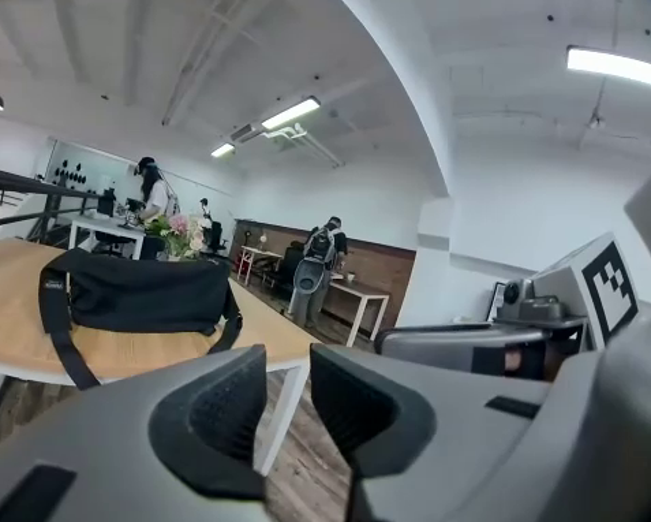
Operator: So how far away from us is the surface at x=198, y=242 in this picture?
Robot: 0.602 metres
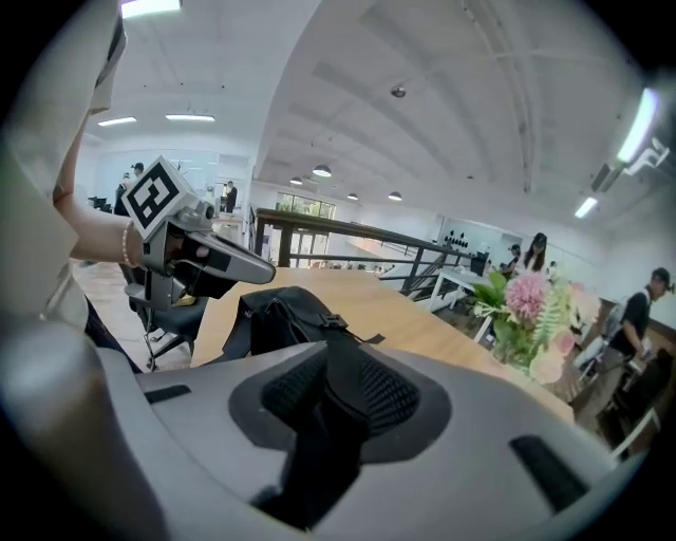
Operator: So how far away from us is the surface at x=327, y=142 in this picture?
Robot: 4.121 metres
